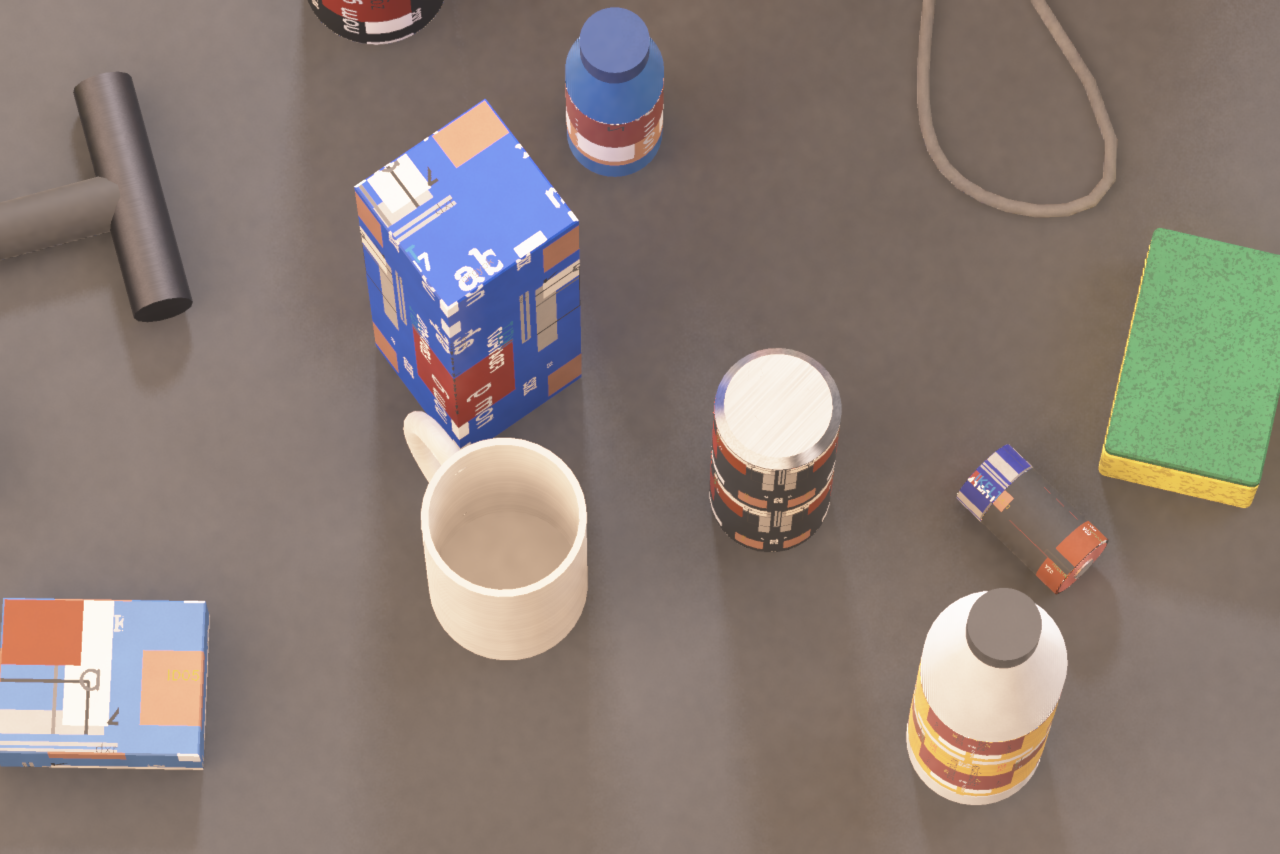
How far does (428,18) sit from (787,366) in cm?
28.5

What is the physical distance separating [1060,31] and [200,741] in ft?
1.651

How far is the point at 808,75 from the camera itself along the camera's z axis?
8.039 feet

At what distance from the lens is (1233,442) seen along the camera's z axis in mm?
2360

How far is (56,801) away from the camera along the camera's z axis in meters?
2.350

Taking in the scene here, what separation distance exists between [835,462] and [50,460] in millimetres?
345

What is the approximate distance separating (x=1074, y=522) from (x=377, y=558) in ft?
0.998

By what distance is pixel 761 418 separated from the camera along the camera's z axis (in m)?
2.262

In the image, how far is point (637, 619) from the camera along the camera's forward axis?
2.375 metres

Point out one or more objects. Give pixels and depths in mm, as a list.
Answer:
- box (103, 683): 2339 mm
- battery (1032, 519): 2356 mm

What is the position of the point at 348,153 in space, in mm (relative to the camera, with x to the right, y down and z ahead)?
(-130, -122, 2438)

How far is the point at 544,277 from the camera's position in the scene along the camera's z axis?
7.362ft

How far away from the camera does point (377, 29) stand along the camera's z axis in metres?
2.431

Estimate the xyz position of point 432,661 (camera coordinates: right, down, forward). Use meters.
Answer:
(-0.090, 0.102, 2.369)

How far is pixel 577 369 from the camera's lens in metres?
2.392
